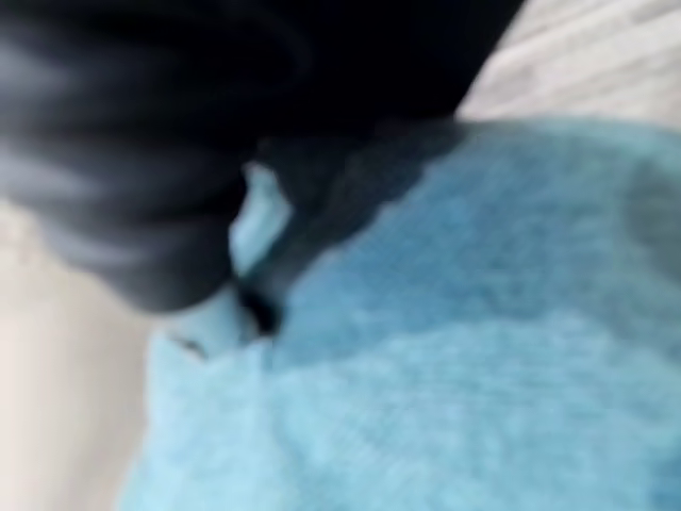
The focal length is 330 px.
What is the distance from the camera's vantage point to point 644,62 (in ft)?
2.37

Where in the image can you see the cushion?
[479,350]

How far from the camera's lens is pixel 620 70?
0.74 metres
